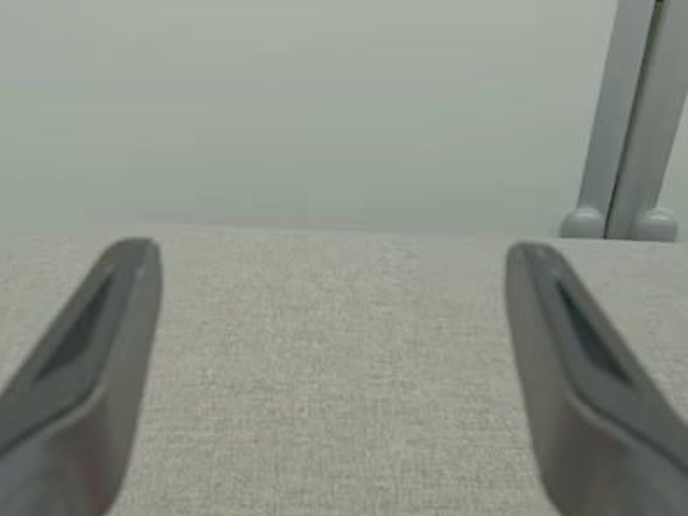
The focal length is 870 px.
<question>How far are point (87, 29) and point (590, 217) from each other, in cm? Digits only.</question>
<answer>48.2</answer>
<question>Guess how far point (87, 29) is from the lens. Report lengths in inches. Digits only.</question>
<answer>28.2</answer>
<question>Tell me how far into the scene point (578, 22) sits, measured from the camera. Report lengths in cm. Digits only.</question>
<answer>72.0</answer>
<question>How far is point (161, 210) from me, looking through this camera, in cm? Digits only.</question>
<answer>79.7</answer>
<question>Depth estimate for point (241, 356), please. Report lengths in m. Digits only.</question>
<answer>0.385</answer>
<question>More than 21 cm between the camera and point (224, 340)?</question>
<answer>yes</answer>
